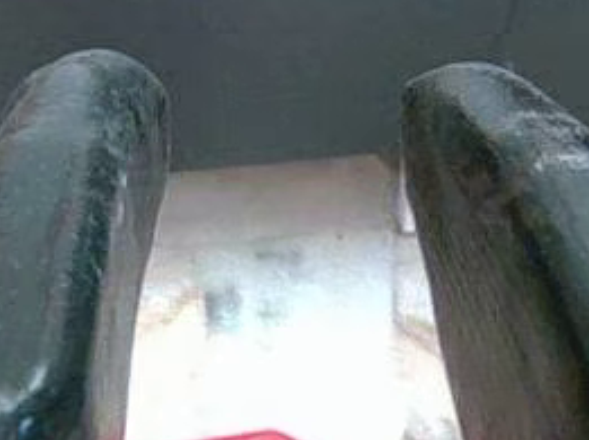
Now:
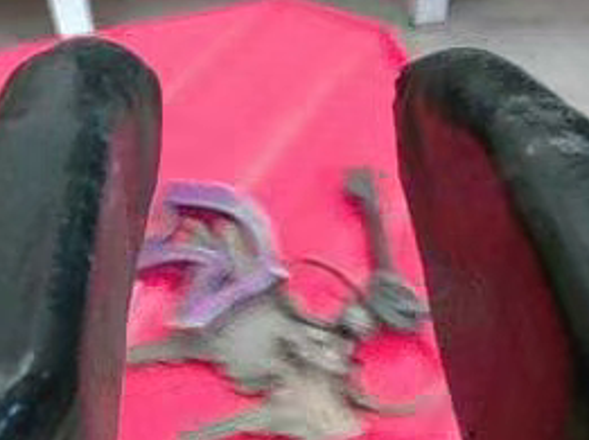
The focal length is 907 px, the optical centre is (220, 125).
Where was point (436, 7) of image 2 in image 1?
hidden
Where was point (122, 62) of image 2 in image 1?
on the gripper
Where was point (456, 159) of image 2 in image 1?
on the gripper
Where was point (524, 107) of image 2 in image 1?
on the gripper
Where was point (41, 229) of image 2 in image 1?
on the gripper
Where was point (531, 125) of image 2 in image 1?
on the gripper
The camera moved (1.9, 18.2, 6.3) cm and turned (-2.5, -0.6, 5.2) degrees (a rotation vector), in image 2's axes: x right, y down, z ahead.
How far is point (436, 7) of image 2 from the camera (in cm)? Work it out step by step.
In image 1: hidden, so can't triangulate
Depth ≈ 105.9 cm
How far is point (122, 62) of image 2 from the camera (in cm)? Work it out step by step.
In image 1: it moves with the camera, so can't triangulate
Depth ≈ 8.7 cm
